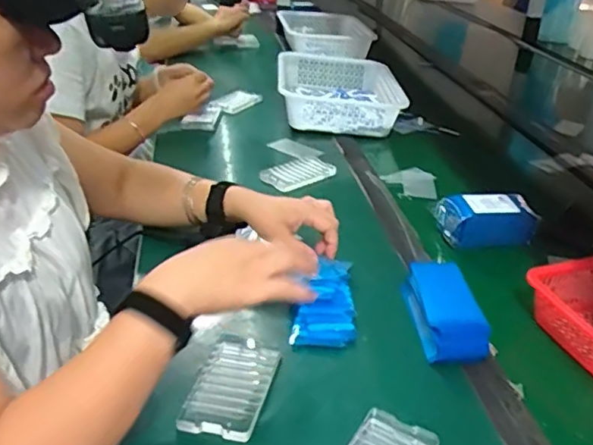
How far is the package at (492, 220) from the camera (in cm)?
83.4
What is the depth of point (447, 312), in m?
0.627
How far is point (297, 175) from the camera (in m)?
0.989
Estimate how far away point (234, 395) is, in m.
0.556
